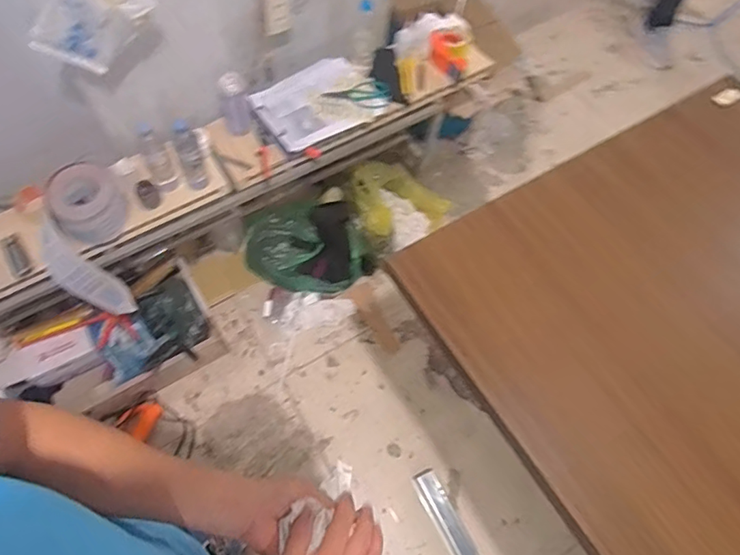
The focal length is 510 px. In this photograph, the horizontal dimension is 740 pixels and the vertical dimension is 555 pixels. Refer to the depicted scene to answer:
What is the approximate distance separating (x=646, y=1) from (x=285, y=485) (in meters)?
2.127

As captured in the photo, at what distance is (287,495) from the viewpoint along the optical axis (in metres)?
0.556

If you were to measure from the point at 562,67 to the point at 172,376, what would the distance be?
5.903 feet

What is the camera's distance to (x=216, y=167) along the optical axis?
1221 millimetres

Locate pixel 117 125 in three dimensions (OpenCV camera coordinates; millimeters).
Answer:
(-646, -387, 1215)

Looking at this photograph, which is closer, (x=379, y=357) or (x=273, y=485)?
(x=273, y=485)

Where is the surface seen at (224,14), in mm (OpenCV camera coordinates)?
(-346, -624, 1152)

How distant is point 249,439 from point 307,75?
1.042 m

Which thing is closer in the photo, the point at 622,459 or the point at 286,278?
the point at 622,459

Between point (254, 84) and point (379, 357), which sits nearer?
point (254, 84)

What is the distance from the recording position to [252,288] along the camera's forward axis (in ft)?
5.401

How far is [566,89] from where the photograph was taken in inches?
77.40

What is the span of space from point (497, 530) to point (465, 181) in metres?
1.100

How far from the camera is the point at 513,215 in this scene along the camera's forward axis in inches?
32.37

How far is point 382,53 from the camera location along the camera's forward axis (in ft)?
4.538

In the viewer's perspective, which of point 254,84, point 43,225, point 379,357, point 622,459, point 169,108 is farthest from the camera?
point 379,357

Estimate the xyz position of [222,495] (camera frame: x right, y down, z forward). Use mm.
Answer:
(-157, 229, 524)

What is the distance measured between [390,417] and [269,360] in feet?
1.323

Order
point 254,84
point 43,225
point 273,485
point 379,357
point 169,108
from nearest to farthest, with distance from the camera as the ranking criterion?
point 273,485 < point 43,225 < point 169,108 < point 254,84 < point 379,357

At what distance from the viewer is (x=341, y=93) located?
129.9 cm

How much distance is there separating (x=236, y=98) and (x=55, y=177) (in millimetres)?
468

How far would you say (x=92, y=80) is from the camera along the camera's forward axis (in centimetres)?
109.7

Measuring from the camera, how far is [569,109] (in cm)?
193.1
